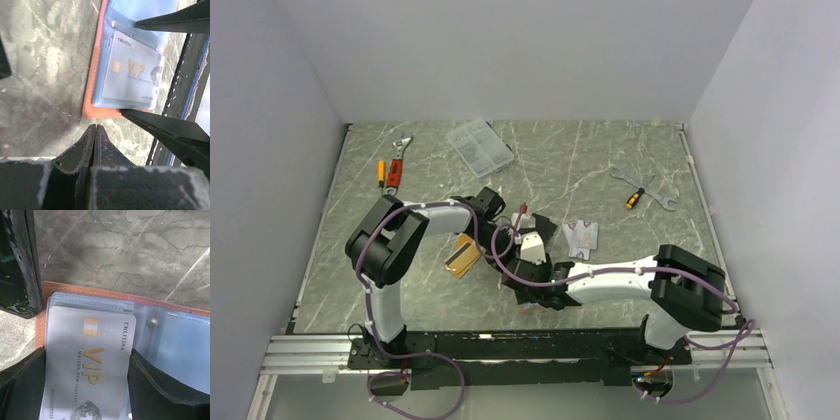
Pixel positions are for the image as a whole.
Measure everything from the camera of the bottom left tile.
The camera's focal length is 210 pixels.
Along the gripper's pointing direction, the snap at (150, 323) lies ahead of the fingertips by 15 mm.
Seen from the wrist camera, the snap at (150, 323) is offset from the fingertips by 44 mm right.
